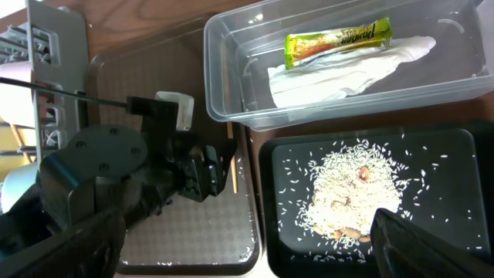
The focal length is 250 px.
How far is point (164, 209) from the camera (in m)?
0.42
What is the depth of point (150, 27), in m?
0.45
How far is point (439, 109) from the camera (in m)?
0.31
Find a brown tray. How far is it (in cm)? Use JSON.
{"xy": [199, 240], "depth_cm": 40.1}
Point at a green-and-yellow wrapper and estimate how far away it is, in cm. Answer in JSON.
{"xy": [307, 45], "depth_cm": 33.1}
